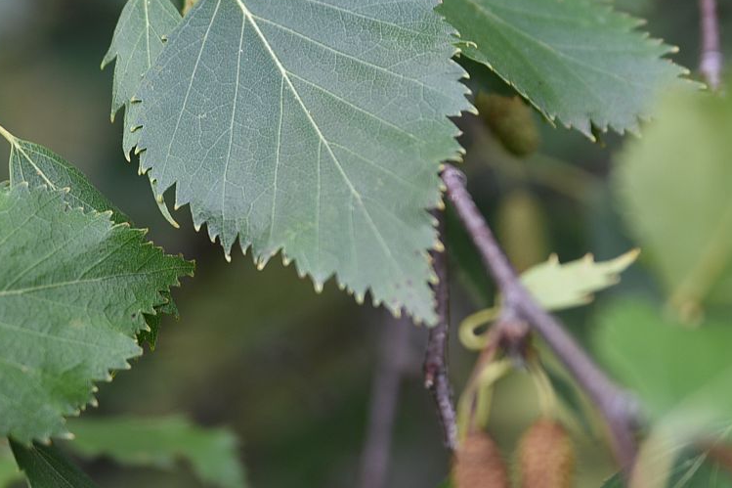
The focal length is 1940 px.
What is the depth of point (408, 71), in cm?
24.8
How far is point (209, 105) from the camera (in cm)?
25.2
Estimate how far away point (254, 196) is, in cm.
24.3
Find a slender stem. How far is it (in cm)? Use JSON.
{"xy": [546, 326], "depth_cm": 21.4}
